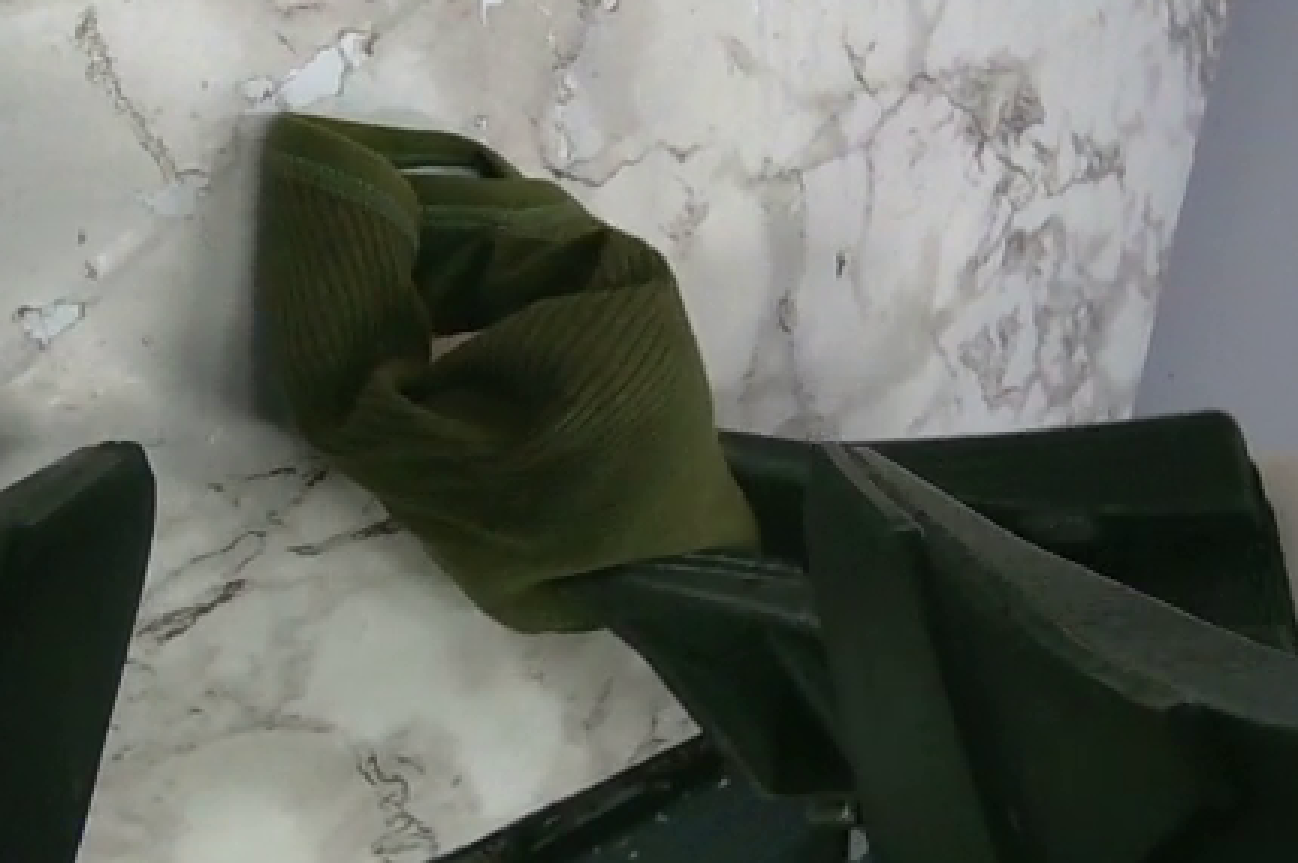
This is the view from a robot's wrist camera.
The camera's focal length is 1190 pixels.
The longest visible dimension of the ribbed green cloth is 0.092 m.
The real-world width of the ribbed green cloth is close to 0.062 m.
